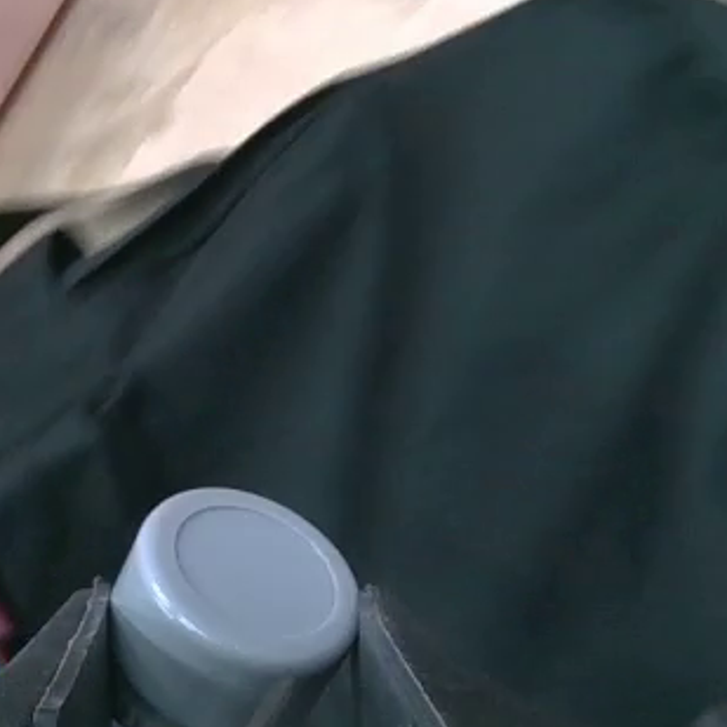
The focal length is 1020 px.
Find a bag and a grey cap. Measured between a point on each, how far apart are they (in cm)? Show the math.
Bag: pixel (605, 314), depth ≈ 23.5 cm
Grey cap: pixel (238, 596), depth ≈ 12.2 cm
Difference across the image ≈ 9.1 cm
Depth difference = 23.5 − 12.2 = 11.3 cm
Total distance = √(difference across the image² + depth difference²) = √(9.1² + 11.3²) = 14.5 cm
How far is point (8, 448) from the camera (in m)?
0.29
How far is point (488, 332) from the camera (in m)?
0.26
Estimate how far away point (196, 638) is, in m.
0.12
